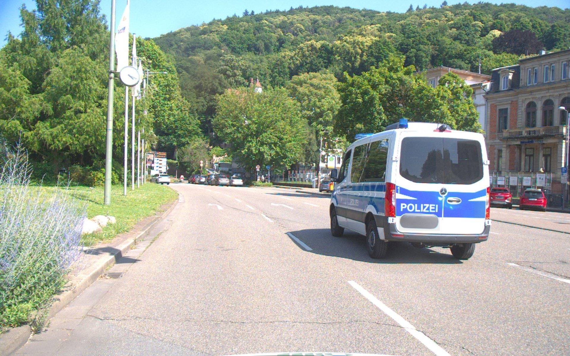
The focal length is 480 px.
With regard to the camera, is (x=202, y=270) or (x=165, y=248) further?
(x=165, y=248)

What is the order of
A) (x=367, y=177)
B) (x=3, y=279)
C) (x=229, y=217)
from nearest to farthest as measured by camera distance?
(x=3, y=279)
(x=367, y=177)
(x=229, y=217)

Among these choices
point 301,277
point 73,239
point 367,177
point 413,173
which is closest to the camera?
point 73,239

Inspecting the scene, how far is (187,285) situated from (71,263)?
194 cm

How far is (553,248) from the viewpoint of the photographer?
1144cm

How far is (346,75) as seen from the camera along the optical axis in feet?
114

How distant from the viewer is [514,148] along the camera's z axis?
162ft

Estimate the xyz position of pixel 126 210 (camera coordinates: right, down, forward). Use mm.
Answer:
(-5510, 1138, 16192)

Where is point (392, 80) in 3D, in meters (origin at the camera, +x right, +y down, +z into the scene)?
(7.32, -6.41, 34.01)

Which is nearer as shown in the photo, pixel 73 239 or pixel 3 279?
pixel 3 279

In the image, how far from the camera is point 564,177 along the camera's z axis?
3674 centimetres

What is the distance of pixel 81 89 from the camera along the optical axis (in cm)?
3283

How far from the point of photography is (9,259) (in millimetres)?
4246

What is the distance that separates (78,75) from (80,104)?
104 inches

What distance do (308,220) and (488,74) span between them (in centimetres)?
5270

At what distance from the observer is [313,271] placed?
7.66m

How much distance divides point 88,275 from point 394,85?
30163mm

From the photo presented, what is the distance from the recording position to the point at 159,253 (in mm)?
9175

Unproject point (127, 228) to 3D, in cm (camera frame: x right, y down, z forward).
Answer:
(-402, 126, 1186)

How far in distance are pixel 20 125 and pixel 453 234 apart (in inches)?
1270

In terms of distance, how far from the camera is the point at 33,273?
470 cm

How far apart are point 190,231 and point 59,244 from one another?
795 cm

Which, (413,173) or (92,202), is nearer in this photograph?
(413,173)
